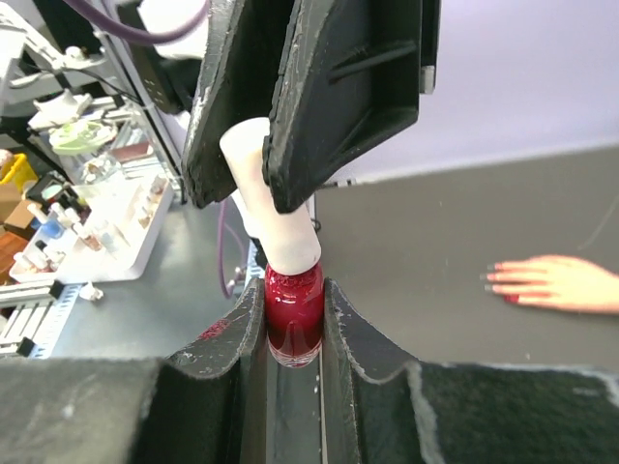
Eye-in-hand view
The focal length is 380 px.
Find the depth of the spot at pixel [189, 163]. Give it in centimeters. I'd say 8.7 centimeters.
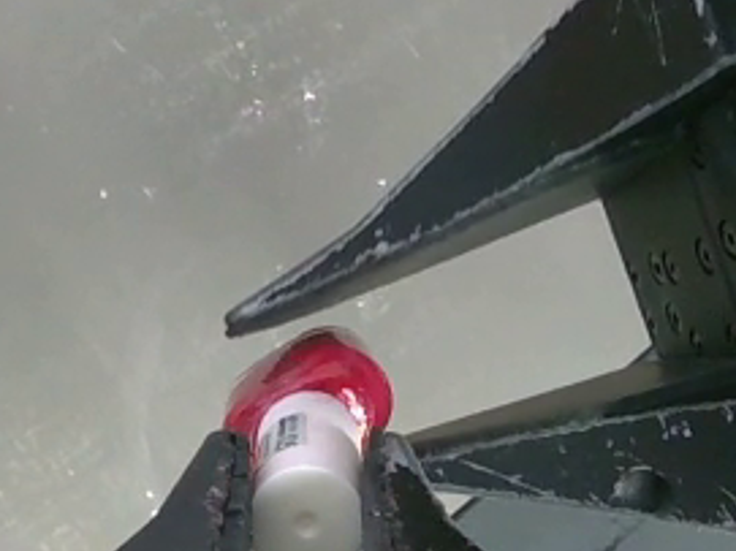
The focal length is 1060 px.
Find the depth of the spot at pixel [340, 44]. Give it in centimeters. I'd say 42.2 centimeters.
